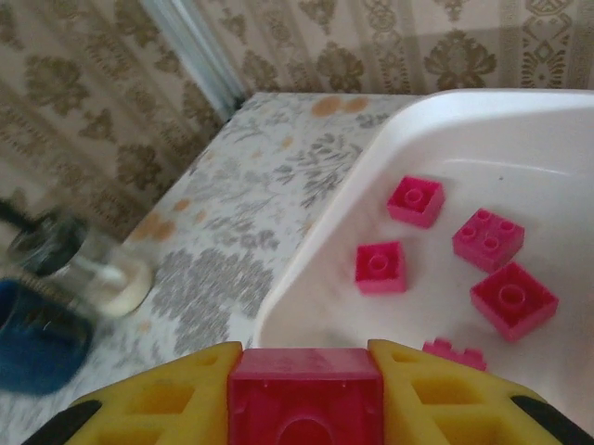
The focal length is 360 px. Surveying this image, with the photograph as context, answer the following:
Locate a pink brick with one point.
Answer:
(306, 379)

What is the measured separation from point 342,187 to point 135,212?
38.9 centimetres

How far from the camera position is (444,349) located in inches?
7.62

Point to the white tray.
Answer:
(520,149)

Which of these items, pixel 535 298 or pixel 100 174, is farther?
pixel 100 174

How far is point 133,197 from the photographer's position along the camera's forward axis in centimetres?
52.1

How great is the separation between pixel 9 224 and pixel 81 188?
0.625 feet

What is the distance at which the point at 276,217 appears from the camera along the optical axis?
0.358 meters

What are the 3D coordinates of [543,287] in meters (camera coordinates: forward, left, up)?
(0.196, -0.133, -0.036)

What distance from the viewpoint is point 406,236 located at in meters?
0.279

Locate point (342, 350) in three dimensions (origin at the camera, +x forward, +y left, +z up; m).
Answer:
(0.084, -0.010, -0.030)

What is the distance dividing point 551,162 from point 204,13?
457 millimetres

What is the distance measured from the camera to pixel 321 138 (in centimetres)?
40.5

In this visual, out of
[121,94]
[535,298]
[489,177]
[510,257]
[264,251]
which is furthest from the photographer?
[121,94]

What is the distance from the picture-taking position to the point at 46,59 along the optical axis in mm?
409

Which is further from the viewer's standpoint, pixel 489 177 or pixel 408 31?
pixel 408 31

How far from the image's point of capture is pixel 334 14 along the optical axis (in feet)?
1.253

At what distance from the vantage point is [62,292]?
336 millimetres

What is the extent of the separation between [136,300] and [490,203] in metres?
0.329
